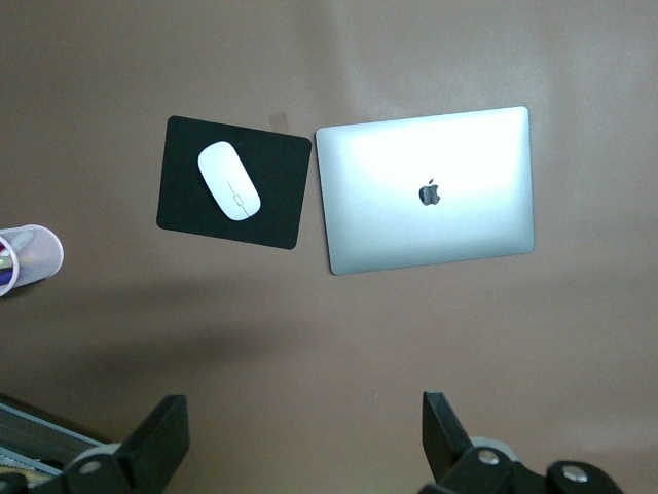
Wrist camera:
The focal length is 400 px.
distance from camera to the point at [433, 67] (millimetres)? 557 millimeters
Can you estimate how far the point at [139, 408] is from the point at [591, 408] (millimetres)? 720 millimeters
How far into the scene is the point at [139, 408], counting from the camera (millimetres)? 625 millimeters
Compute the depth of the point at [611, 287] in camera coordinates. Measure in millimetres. 604 millimeters
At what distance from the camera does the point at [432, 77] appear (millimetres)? 559 millimeters
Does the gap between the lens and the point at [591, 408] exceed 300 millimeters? Yes
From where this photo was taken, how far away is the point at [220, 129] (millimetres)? 565 millimeters
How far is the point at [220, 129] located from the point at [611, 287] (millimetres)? 630 millimeters
